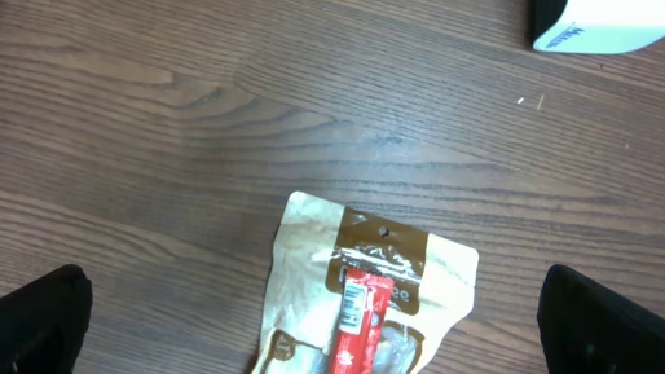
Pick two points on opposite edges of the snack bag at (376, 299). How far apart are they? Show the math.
True size ≈ 15.2 cm
Endpoints: (269, 281), (466, 314)
Apparent size = √((466 − 269)² + (314 − 281)²) = 200 px
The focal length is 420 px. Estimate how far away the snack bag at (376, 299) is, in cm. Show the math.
Depth = focal length × true size / apparent size = 420 × 15.2 / 200 = 31.9 cm
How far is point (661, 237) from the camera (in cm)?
33.6
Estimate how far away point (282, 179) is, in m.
0.33
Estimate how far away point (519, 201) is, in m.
0.33
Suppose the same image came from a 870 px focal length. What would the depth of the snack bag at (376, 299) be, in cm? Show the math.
Depth = focal length × true size / apparent size = 870 × 15.2 / 200 = 66.1 cm
